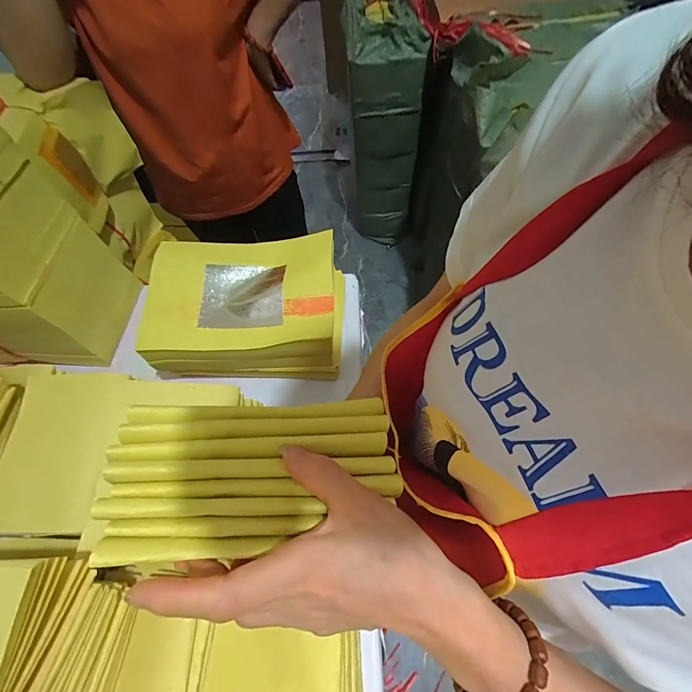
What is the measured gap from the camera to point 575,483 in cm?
16.0

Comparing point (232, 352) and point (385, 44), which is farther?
point (385, 44)

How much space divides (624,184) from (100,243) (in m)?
0.618

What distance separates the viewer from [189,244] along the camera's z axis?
477mm

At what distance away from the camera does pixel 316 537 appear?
0.174 metres

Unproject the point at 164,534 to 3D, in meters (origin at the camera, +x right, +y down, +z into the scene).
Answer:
(-0.094, 0.098, 0.185)

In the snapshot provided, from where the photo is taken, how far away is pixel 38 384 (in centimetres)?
39.8

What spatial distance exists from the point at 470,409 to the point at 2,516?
1.451 feet

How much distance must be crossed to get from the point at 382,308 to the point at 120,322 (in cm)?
128.8

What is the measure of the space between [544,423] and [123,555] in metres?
0.217

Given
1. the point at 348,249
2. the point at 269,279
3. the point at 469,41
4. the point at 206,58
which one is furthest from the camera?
the point at 348,249

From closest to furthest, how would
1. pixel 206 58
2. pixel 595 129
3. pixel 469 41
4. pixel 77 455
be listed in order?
1. pixel 595 129
2. pixel 77 455
3. pixel 206 58
4. pixel 469 41

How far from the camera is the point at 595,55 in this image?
0.180 metres

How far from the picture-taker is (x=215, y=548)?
0.611ft

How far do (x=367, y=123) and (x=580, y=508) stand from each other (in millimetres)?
1427

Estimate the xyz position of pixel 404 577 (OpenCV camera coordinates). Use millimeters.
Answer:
(28, 110, 169)

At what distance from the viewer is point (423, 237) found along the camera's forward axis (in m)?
1.533

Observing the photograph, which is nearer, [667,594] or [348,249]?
[667,594]

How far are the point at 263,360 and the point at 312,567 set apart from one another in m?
0.311

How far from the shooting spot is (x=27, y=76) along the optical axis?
1.963ft

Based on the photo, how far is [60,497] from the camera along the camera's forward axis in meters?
0.341

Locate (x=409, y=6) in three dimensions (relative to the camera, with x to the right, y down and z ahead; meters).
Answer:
(0.225, -1.195, 1.252)

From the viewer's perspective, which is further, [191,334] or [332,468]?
[191,334]
